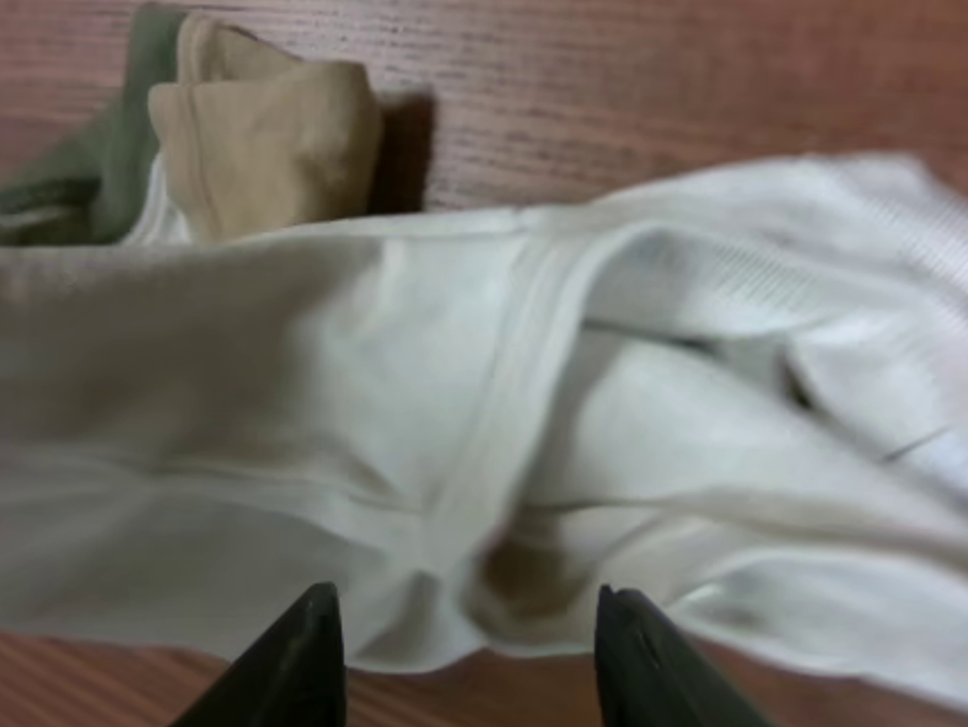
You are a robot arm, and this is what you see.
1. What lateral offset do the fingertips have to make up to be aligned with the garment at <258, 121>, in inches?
1.9 inches left
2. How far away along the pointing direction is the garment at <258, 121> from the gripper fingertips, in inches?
~3.6 inches
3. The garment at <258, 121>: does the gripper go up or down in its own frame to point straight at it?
Up
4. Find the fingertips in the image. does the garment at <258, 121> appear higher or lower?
Higher
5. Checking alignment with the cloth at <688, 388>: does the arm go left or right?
Right
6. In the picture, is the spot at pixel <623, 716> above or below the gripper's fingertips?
Below
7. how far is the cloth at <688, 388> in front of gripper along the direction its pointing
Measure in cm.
~2.9 centimeters
